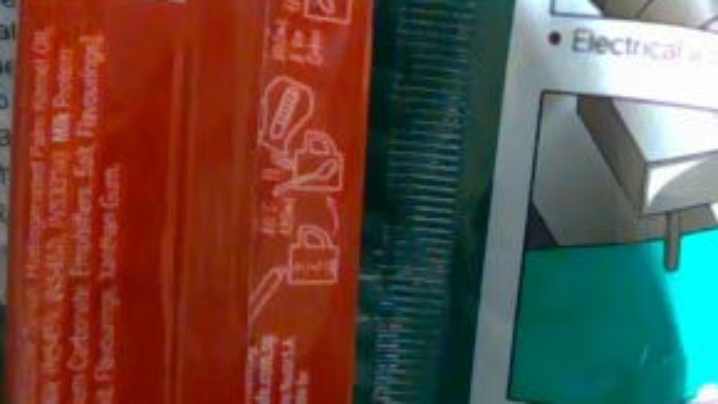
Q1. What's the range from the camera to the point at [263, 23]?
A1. The camera is separated from the point at [263, 23] by 7.0 cm.

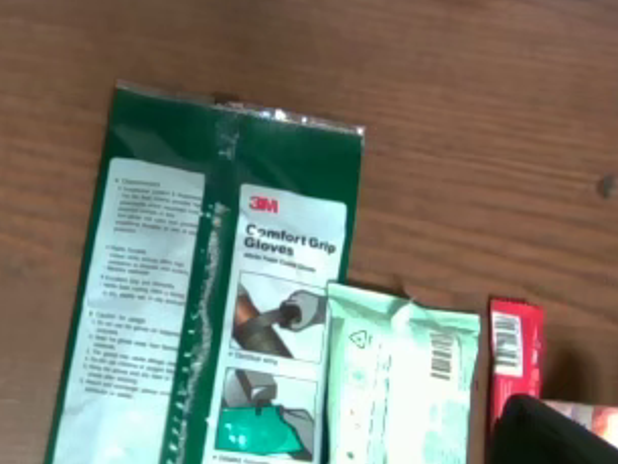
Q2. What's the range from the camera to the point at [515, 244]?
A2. The camera is separated from the point at [515, 244] by 39.1 cm.

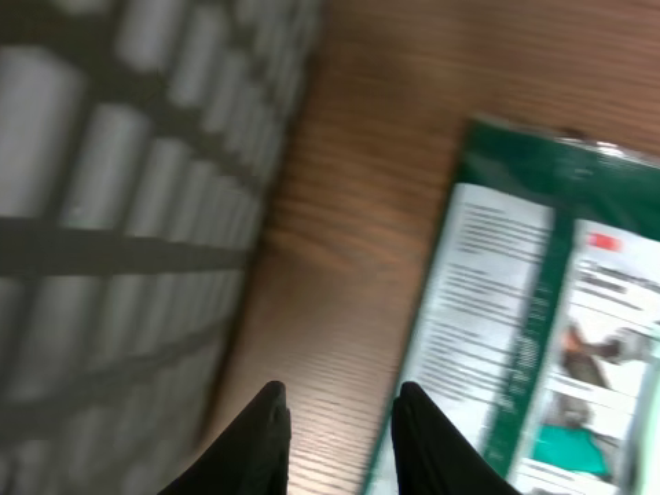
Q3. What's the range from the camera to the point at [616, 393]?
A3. The camera is separated from the point at [616, 393] by 23.5 cm.

